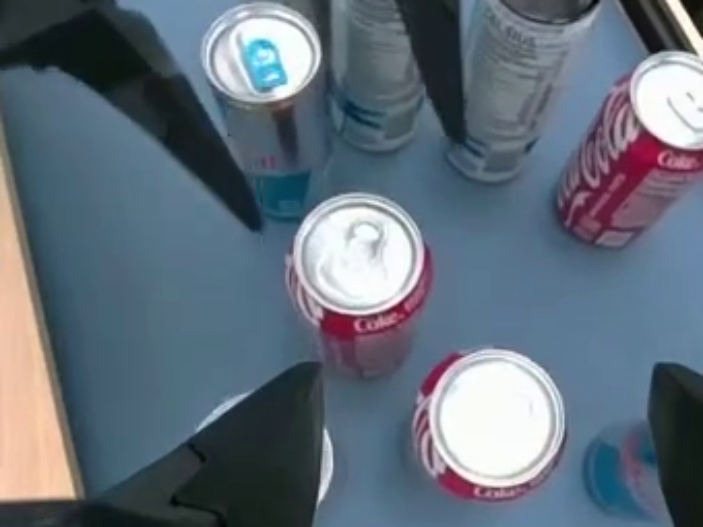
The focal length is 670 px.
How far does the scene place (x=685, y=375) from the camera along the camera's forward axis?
0.09m

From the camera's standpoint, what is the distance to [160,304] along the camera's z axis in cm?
40.7

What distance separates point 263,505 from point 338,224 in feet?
0.72

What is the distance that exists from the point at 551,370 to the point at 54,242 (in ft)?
1.00

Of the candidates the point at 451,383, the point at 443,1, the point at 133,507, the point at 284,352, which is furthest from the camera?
the point at 284,352

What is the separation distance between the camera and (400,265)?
0.28 m

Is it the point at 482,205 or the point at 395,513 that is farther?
the point at 482,205

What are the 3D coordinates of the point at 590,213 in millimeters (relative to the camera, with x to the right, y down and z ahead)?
(140, -29, 380)

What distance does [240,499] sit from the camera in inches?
2.64

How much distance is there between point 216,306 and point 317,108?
14.3 cm

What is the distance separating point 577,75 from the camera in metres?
0.46

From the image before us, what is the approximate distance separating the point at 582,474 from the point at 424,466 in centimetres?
14.3

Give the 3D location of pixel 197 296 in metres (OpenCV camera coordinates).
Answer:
(-0.089, 0.020, 0.408)

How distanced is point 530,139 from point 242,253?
0.18 metres

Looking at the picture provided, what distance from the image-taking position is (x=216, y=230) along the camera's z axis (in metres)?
0.42

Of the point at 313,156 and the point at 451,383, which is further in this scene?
the point at 313,156

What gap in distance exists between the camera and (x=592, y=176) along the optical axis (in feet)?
1.17

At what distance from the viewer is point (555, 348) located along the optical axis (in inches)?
15.43

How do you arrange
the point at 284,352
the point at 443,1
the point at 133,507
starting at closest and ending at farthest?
the point at 133,507 < the point at 443,1 < the point at 284,352

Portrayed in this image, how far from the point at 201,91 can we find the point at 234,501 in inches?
16.64

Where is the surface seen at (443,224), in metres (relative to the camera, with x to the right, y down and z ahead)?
(0.059, -0.025, 0.421)

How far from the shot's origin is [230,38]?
0.31 metres
